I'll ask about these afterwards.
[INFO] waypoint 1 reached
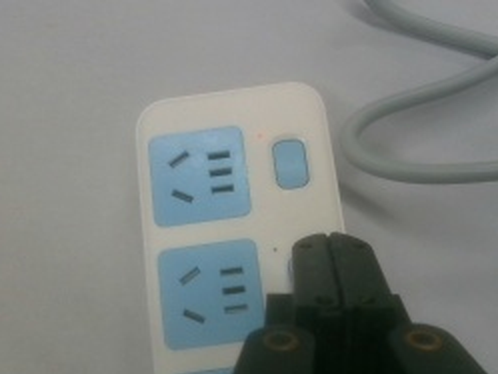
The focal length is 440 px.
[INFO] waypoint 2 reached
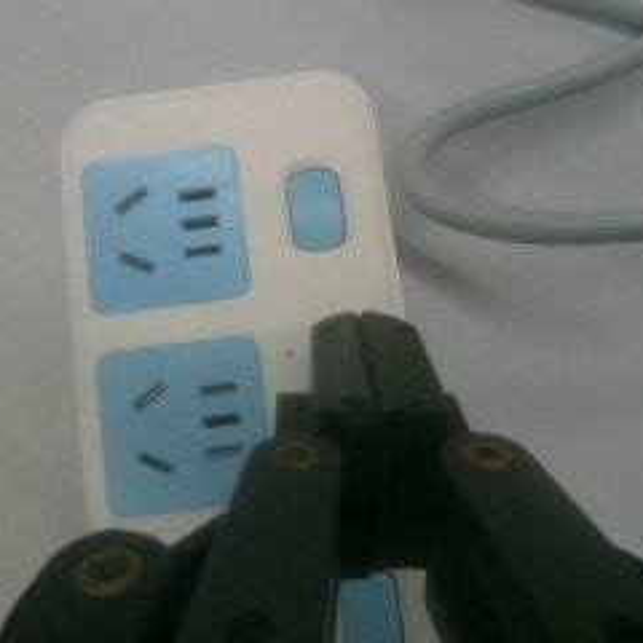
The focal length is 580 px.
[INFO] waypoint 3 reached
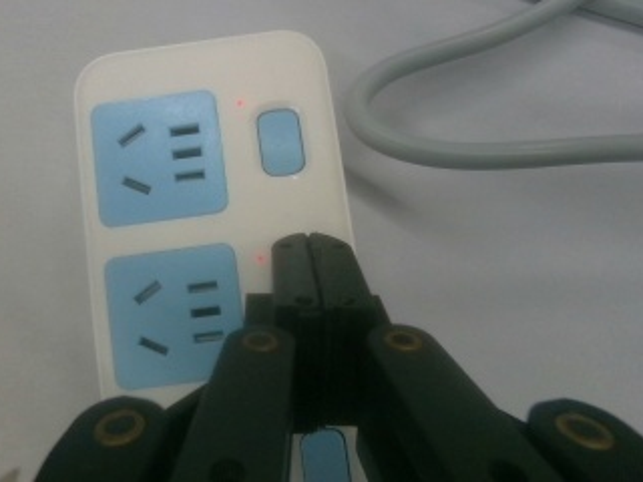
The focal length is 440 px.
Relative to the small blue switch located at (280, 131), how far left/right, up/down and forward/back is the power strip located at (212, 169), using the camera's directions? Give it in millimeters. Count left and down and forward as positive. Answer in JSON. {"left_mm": 18, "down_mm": 10, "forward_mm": -1}
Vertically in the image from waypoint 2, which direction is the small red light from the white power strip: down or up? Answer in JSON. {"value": "down"}
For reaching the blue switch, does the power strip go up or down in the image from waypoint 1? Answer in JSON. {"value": "up"}
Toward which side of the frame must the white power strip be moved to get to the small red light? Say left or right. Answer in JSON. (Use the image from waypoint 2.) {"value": "right"}
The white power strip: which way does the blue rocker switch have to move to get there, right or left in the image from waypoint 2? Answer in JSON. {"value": "left"}
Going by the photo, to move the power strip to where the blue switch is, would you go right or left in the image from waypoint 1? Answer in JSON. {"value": "right"}
